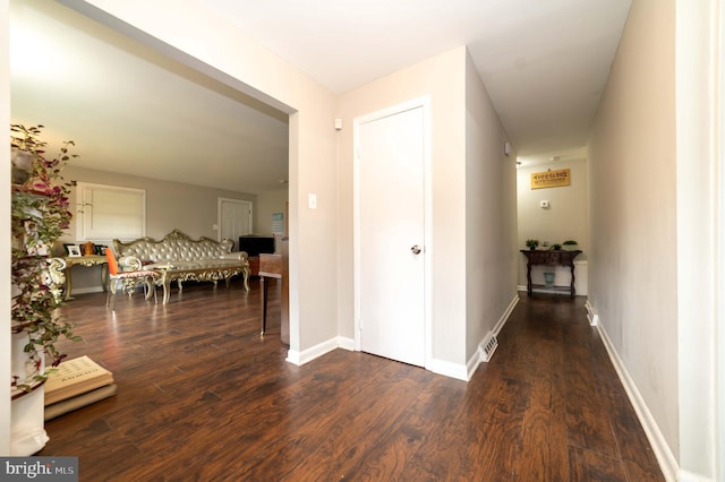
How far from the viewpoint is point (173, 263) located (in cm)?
567

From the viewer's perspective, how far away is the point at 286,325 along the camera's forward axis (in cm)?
261

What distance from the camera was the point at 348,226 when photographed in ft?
8.32

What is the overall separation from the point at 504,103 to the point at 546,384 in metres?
2.69

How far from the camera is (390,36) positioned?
1.88 meters

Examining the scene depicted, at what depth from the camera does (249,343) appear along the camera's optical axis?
8.69 feet

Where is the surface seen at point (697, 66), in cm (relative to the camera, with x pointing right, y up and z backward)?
(128, 67, -105)

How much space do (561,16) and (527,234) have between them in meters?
4.35

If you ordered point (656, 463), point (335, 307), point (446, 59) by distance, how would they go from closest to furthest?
point (656, 463) < point (446, 59) < point (335, 307)

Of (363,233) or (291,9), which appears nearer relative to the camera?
(291,9)

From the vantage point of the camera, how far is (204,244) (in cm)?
689

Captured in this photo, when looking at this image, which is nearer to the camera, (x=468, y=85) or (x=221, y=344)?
(x=468, y=85)

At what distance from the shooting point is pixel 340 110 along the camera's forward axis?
2605 millimetres

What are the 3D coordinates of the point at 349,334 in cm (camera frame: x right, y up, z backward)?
(-12, -86, -253)

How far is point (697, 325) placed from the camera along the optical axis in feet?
3.49

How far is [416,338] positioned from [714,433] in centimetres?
145

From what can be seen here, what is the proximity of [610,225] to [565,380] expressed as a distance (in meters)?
1.47

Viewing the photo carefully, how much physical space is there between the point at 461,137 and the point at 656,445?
1.94 m

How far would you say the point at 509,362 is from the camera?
223 cm

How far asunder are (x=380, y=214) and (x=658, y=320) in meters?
1.75

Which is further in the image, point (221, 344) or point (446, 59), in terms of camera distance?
point (221, 344)

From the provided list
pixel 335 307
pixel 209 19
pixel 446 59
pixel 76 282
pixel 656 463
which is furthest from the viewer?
pixel 76 282

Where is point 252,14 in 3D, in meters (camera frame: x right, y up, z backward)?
(-0.68, 1.40, -1.69)
